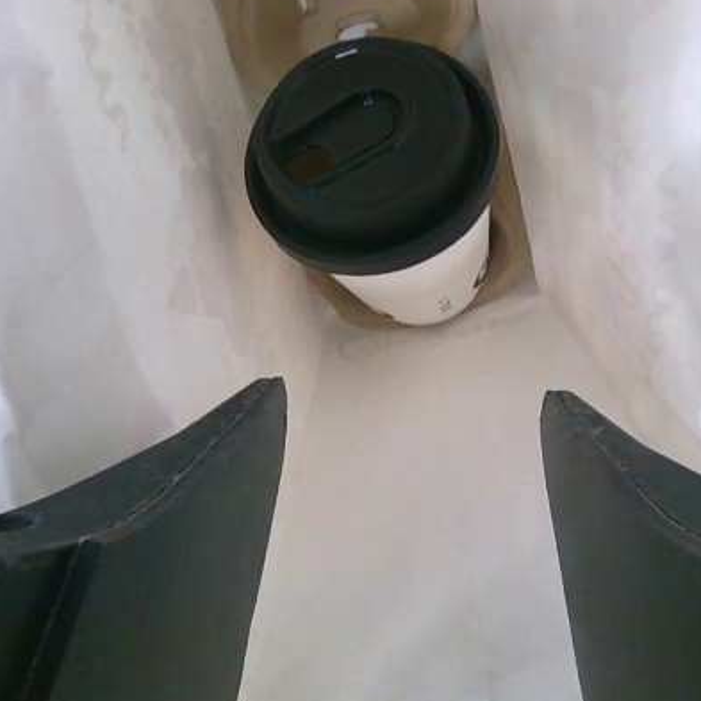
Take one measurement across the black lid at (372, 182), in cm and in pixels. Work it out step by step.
Actual span ≈ 8.0 cm
Edge pixels: (372, 40), (372, 272)
Span in the image = 272 - 40 = 232 px
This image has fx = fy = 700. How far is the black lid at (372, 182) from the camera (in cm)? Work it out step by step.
Distance from the camera = focal length × actual span / span in the image = 700 × 8.0 / 232 = 24.1 cm
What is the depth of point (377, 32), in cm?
32.8
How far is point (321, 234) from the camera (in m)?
0.225
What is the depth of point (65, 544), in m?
0.058
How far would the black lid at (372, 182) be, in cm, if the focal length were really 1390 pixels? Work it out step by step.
Distance from the camera = focal length × actual span / span in the image = 1390 × 8.0 / 232 = 47.9 cm
